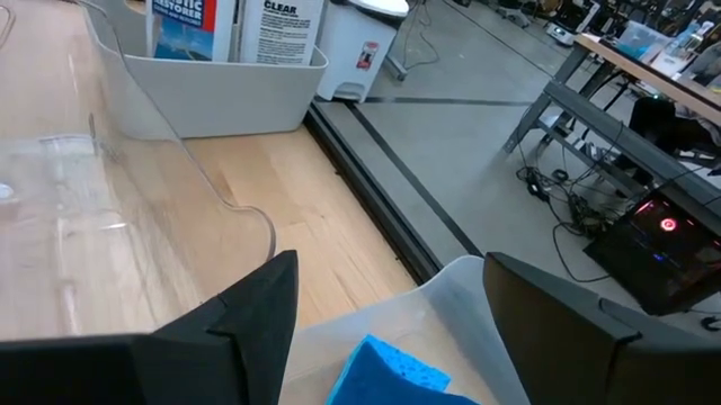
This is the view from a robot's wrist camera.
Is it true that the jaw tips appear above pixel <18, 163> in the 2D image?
No.
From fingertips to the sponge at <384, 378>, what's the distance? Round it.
Approximately 11 centimetres.
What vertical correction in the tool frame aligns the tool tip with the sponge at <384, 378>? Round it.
10 centimetres down.
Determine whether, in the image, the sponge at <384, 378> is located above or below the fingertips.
Below.
